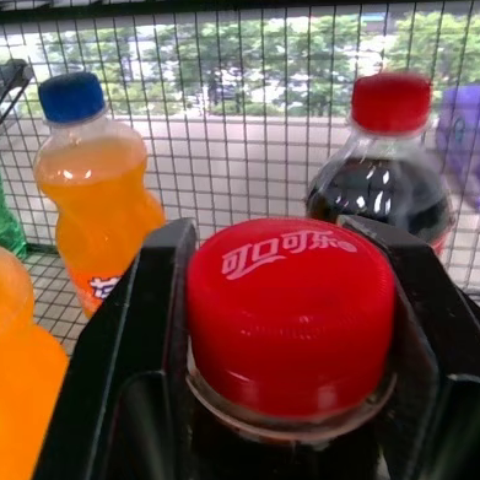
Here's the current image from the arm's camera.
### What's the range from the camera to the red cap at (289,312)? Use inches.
Close to 2.6 inches.

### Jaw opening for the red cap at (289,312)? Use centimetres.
I'd say 2.9 centimetres.

